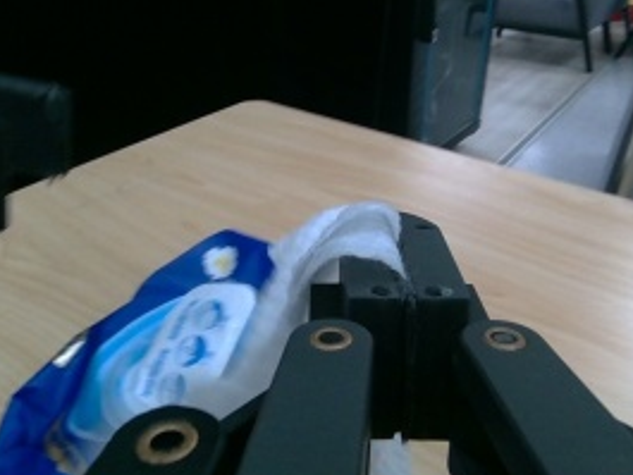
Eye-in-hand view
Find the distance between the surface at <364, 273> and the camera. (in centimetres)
8.7 centimetres.

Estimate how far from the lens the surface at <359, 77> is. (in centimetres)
143.3 centimetres.

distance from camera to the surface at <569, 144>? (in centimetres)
201.2 centimetres.

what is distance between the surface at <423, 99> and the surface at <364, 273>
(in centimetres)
156.3 centimetres.

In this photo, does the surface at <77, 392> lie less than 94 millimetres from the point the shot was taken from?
No.

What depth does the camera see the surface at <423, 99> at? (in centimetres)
155.6 centimetres.

